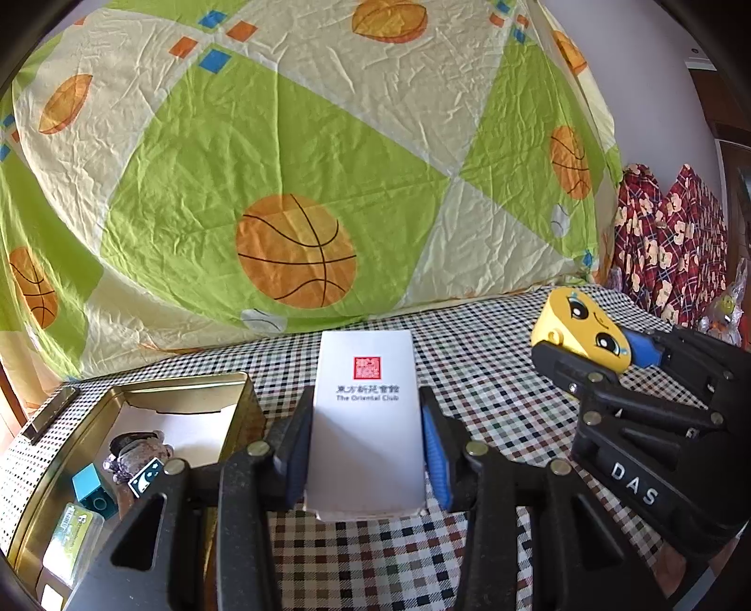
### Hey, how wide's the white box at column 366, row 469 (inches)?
1.5 in

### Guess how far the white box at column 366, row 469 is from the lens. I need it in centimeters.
8.6 cm

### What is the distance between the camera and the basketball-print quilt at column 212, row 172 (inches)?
11.3 in

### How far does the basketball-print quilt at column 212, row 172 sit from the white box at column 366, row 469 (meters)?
0.364 m

